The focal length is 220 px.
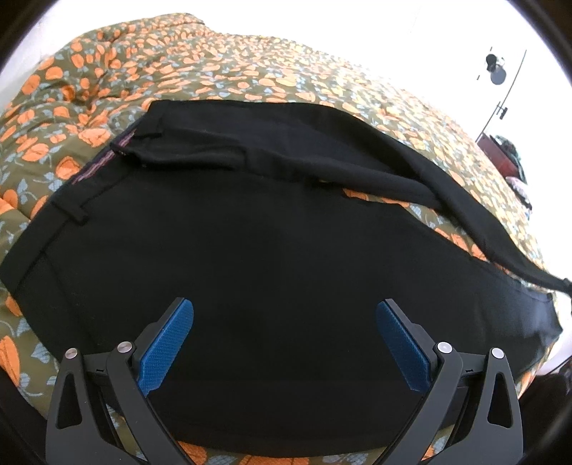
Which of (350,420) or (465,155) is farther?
(465,155)

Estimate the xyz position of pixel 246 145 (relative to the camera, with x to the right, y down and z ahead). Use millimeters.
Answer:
(-38, -93, 210)

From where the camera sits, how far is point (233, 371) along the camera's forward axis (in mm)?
103

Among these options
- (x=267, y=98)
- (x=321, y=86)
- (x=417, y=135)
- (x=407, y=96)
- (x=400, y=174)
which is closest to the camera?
(x=400, y=174)

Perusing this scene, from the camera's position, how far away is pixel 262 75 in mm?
446

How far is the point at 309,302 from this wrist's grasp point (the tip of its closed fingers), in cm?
1.9

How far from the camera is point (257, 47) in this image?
0.794 metres

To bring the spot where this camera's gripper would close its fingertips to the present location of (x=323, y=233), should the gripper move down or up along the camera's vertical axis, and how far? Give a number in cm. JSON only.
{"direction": "up", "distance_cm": 3.8}

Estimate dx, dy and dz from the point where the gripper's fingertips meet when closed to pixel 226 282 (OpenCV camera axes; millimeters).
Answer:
(-35, -7, 1)

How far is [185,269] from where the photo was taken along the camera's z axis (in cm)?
12.9

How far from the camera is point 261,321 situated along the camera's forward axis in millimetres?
123

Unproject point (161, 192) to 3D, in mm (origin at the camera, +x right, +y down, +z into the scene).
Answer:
(-101, -36, 159)

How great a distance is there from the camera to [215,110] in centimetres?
27.9

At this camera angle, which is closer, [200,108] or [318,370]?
[318,370]

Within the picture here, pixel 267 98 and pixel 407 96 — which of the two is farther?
pixel 407 96

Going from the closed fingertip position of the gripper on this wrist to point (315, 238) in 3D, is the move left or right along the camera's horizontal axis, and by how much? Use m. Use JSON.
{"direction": "right", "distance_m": 0.025}

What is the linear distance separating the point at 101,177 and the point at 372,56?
5.732 ft

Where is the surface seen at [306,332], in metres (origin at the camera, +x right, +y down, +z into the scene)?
(0.014, 0.058, 0.124)

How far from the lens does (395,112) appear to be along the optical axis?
0.501 meters

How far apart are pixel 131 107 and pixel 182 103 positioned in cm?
9.9

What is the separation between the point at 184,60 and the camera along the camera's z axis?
459mm

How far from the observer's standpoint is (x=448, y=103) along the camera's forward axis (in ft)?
3.479

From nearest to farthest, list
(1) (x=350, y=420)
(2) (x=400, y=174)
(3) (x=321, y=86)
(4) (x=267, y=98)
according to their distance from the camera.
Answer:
(1) (x=350, y=420) < (2) (x=400, y=174) < (4) (x=267, y=98) < (3) (x=321, y=86)

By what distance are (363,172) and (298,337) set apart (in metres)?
0.192

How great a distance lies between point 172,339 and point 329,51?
5.744 ft

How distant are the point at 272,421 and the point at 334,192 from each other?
0.199 meters

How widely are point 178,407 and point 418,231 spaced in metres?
0.248
